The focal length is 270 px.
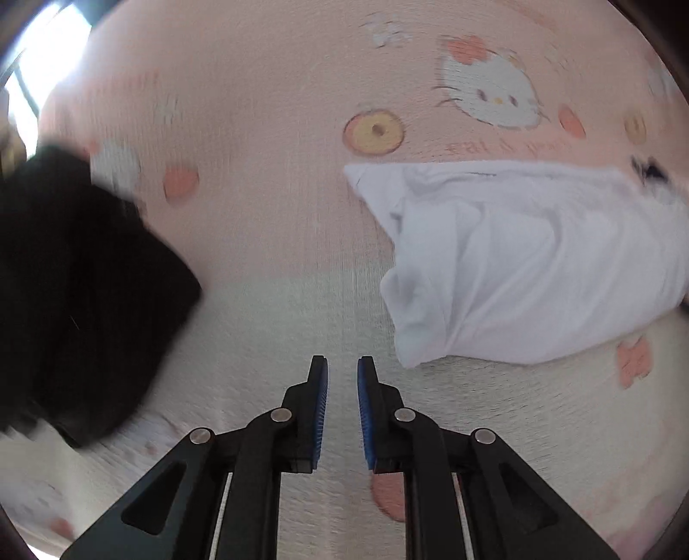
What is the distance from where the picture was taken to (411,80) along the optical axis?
269 mm

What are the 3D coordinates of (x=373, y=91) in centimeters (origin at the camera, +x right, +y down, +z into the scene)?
(4.1, -27.0, 28.2)

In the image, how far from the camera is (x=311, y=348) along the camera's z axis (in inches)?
7.00

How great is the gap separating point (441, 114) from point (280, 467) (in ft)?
1.287

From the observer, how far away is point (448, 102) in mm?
276

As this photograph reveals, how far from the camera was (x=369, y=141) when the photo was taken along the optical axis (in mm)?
293

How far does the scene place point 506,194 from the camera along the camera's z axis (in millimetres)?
211

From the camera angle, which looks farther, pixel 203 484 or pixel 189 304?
pixel 189 304

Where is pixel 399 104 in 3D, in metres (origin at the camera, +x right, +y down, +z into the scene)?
(0.076, -0.249, 0.283)

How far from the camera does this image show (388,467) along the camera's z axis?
6.6 cm

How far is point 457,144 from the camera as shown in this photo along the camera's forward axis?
0.280 m

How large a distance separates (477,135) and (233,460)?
1.321ft

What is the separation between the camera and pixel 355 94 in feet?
0.942

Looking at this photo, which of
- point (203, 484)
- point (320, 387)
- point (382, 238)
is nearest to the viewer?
point (203, 484)

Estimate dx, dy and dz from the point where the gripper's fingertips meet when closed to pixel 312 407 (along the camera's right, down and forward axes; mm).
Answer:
(-10, 6, -43)

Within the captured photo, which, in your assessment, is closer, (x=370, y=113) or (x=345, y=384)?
(x=345, y=384)

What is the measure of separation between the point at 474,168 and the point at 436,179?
55 millimetres

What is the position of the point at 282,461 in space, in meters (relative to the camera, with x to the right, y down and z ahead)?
(-0.018, 0.051, 0.067)

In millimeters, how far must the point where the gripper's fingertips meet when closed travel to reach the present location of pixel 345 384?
42

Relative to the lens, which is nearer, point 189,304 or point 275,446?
point 275,446

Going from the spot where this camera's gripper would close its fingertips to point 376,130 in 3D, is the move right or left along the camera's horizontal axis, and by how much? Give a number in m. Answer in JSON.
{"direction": "right", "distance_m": 0.043}

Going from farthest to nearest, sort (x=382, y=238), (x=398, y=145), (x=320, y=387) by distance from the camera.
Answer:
(x=398, y=145)
(x=382, y=238)
(x=320, y=387)

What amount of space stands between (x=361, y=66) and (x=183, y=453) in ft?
1.380

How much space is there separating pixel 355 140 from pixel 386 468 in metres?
0.335

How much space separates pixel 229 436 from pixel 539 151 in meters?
0.433

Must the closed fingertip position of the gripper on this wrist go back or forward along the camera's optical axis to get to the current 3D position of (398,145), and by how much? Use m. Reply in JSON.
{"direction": "forward", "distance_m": 0.157}

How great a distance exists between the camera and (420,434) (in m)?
0.068
